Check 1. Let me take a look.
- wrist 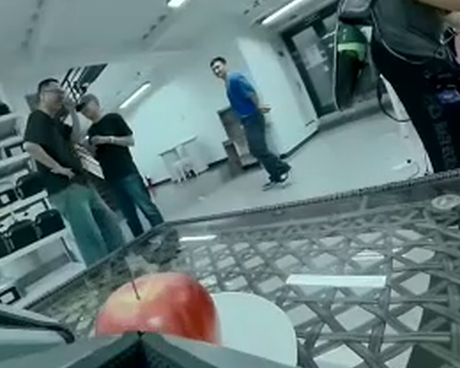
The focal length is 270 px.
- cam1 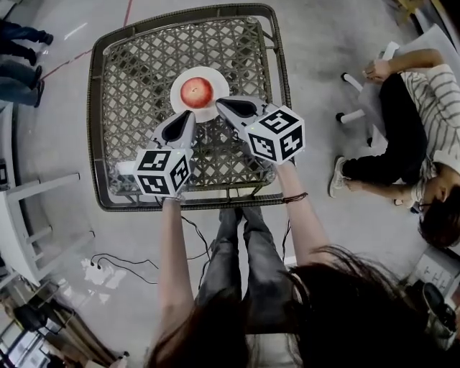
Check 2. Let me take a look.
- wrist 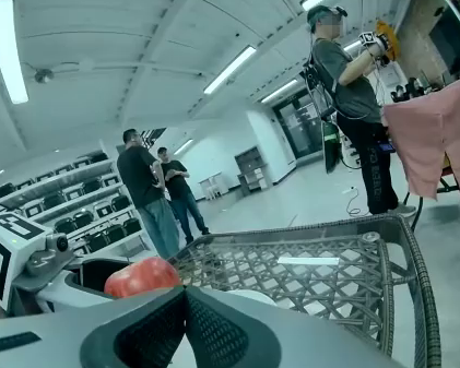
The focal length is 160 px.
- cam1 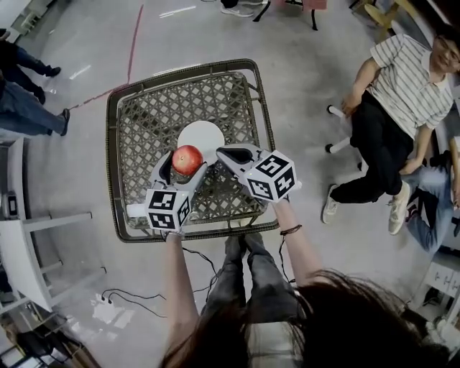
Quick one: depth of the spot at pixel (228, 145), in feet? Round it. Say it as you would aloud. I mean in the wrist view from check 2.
seventeen feet
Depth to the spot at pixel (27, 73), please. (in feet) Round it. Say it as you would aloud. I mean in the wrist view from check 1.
eight feet
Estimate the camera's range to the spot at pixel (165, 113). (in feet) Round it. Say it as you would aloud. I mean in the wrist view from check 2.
twelve feet
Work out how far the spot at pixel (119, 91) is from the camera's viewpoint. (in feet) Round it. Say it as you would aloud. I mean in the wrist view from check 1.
sixteen feet
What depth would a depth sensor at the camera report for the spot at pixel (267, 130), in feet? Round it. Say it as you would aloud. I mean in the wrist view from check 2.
eighteen feet
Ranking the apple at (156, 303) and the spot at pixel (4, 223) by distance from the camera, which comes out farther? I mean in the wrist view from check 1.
the spot at pixel (4, 223)
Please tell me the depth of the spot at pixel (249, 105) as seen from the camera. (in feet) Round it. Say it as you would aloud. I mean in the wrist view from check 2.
seventeen feet
